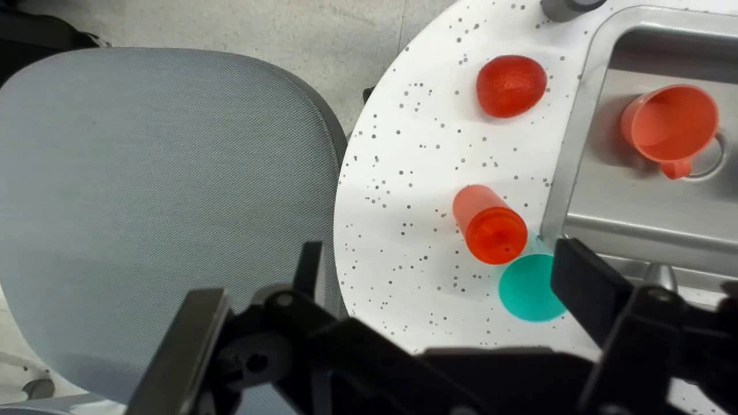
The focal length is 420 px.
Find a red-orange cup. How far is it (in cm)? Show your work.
Pixel: (493, 228)
Opposite edges: (467, 245), (507, 205)
Span in pixels = sqrt((507 - 467)^2 + (245 - 205)^2) = 57 px
Real span: about 3.2 cm
Depth = focal length * real span / span in pixels = 420 * 3.2 / 57 = 23.6 cm
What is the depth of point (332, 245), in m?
0.46
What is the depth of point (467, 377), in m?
0.09
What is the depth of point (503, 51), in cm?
29.7
